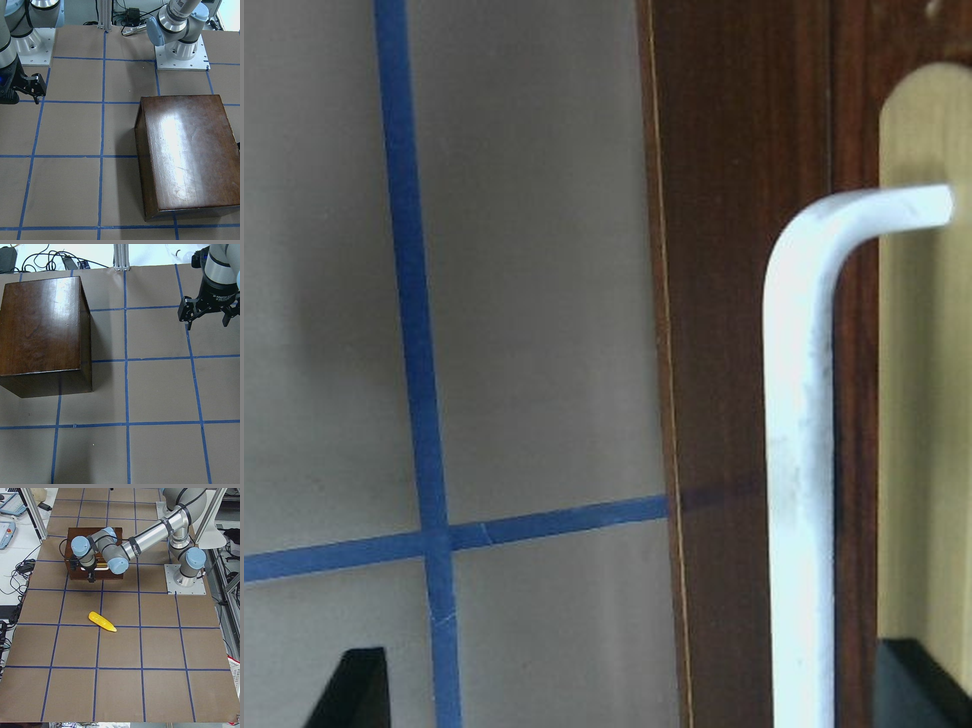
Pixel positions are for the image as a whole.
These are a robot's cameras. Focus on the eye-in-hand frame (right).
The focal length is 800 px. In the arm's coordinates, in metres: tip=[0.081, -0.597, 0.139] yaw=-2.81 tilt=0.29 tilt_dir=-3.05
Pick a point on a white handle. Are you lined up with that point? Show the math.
White handle: at (797, 473)
Where the gripper would land: (493, 465)
Gap right in the image ≈ 0.029 m
Gap up in the image ≈ 0.041 m
Image right, in the arm's axes = (cos(yaw), sin(yaw)) = (cos(-2.81), sin(-2.81)) = (-0.946, -0.326)
Image up, in the arm's axes = (-sin(yaw), cos(yaw)) = (0.326, -0.946)
Move = gap right × image right + gap up × image up = 0.029 × (-0.946, -0.326) + 0.041 × (0.326, -0.946) = (-0.014, -0.048) m
Goal = tip + move = (0.081, -0.597) + (-0.014, -0.048) = (0.067, -0.645) m
Length of the move = √((-0.014)² + (-0.048)²) = 0.050 m
Lined up (within 0.02 m)? 0.050 ≥ 0.02, so no
